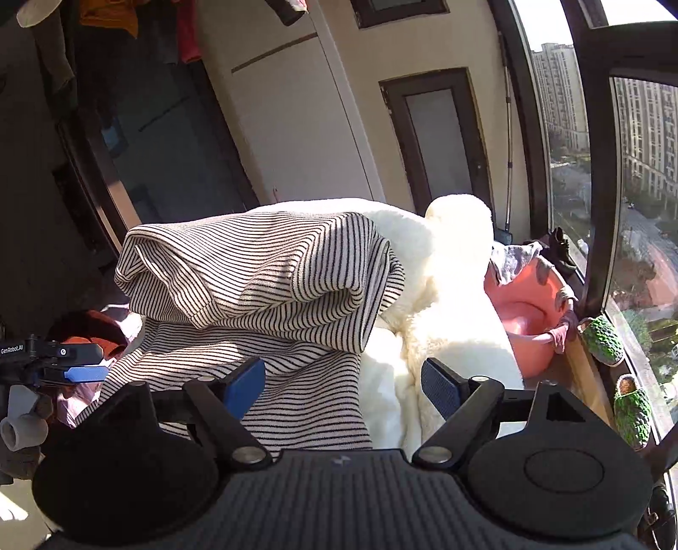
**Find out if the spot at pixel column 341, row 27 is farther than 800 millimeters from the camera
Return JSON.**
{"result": true}

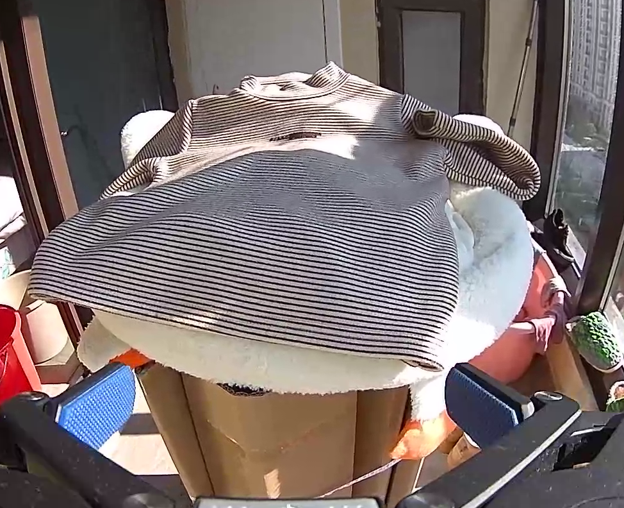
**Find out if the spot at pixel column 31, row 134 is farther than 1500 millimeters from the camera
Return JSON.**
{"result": false}

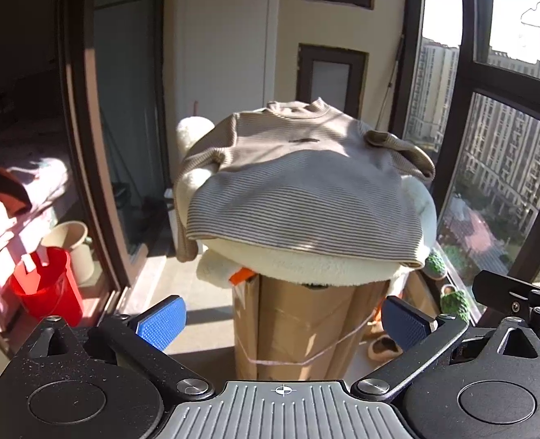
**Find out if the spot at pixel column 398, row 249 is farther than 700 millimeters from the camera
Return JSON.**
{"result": false}

